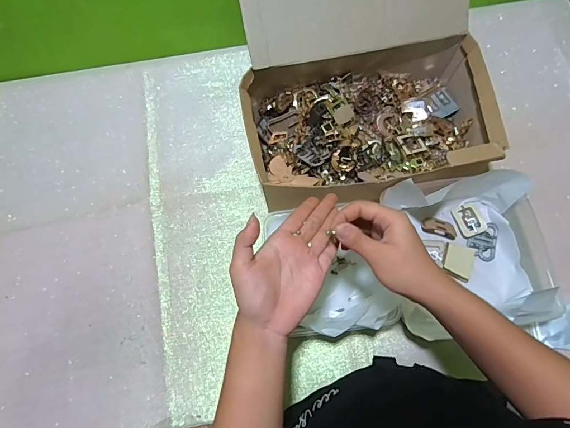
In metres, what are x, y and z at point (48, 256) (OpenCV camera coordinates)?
(-0.354, 0.064, 0.566)

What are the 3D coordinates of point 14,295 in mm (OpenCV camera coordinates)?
(-392, 118, 548)

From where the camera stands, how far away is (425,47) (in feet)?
1.834

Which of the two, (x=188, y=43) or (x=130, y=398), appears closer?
(x=130, y=398)

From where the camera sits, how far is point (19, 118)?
0.649m

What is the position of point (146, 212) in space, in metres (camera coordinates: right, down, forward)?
(-0.215, -0.003, 0.586)

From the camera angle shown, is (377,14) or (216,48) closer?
(377,14)

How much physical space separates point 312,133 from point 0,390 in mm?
562

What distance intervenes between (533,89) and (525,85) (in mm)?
13

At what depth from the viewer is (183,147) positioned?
62.1 centimetres

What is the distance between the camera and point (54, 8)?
569mm

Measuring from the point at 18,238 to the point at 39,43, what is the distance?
1.058 ft

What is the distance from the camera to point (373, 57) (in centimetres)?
56.7

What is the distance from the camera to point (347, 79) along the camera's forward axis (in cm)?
59.6

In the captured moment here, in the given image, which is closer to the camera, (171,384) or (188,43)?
(171,384)

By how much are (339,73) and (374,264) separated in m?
0.362

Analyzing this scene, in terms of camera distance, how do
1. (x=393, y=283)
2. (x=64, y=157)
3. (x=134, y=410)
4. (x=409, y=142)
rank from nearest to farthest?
(x=393, y=283) < (x=134, y=410) < (x=409, y=142) < (x=64, y=157)

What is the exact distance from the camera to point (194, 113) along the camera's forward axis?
0.640 metres

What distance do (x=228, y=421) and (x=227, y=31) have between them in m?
0.592

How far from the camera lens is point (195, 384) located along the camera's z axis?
1.646ft

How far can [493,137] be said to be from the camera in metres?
0.494

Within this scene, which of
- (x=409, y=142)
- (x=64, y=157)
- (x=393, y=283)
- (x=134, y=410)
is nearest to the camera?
(x=393, y=283)

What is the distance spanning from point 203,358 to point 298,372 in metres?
0.131
